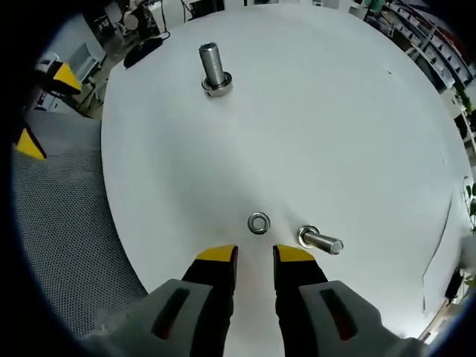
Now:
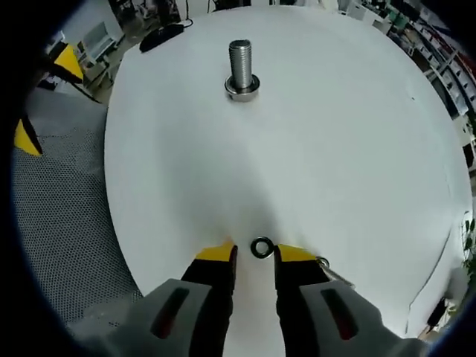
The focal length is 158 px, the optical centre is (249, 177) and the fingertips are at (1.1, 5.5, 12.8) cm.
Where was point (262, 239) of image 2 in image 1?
[260, 215]
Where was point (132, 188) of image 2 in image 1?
[131, 189]
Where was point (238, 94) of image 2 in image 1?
[214, 90]
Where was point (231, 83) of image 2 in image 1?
[207, 82]
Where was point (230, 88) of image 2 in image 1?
[207, 86]
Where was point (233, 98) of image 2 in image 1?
[211, 94]
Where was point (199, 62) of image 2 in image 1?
[179, 69]
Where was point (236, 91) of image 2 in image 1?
[212, 88]
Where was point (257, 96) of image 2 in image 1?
[232, 89]
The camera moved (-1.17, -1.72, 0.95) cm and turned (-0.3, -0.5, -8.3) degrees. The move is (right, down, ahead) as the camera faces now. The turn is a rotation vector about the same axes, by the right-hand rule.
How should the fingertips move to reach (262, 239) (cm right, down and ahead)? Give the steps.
In image 1: (260, 215)
Lens distortion: too large to triangulate
Depth ≈ 12.5 cm
Right of the camera ≈ 1.1 cm
Down from the camera ≈ 5.2 cm
From the fingertips = (right, down, depth) − fingertips = (1.1, 5.2, 12.5) − (1.1, 5.5, 12.8) = (0.0, -0.3, -0.3) cm
Between the fingers? yes
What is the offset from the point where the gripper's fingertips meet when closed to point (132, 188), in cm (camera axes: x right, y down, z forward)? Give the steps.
In image 1: (131, 189)
Lens distortion: too large to triangulate
Depth ≈ 13.6 cm
Right of the camera ≈ -12.8 cm
Down from the camera ≈ 1.2 cm
From the fingertips = (right, down, depth) − fingertips = (-12.8, 1.2, 13.6) − (1.1, 5.5, 12.8) = (-13.9, -4.3, 0.8) cm
Between the fingers? no
